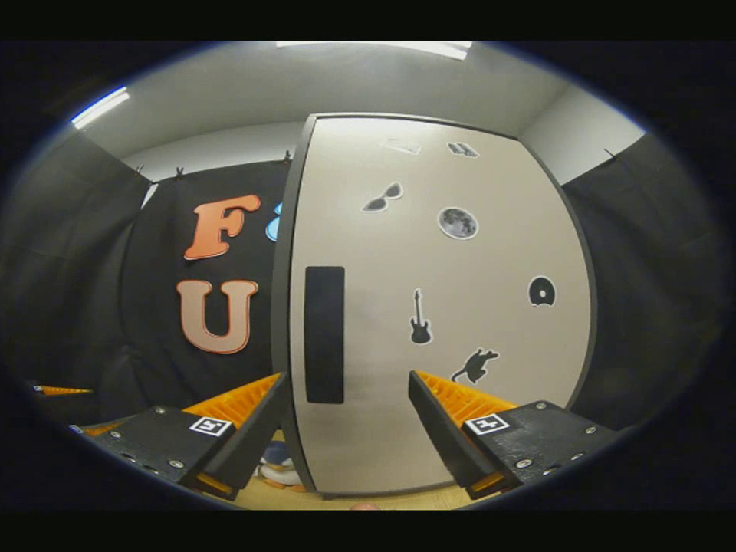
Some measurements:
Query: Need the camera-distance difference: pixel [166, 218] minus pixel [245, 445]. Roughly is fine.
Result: 45 cm.
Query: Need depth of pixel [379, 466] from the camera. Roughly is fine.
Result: 16 cm.
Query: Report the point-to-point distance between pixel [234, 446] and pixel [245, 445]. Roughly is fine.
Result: 1 cm.
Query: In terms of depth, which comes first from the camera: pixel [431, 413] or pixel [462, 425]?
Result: Pixel [462, 425].
